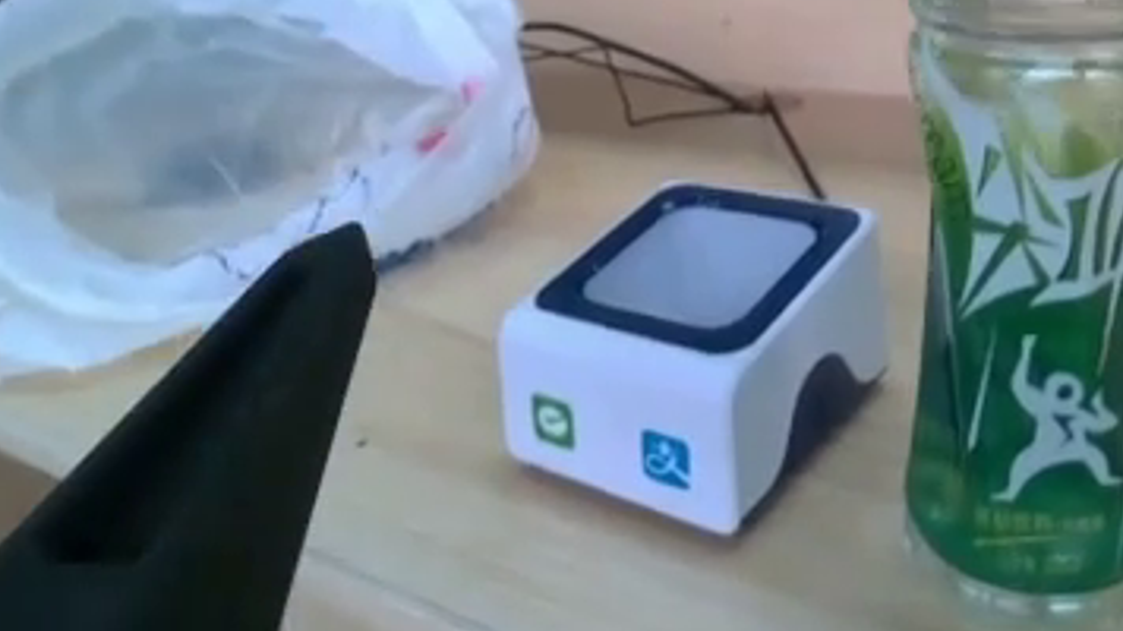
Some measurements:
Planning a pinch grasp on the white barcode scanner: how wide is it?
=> 13 centimeters
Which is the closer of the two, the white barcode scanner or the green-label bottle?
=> the green-label bottle
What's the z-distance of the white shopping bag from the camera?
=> 67 centimeters
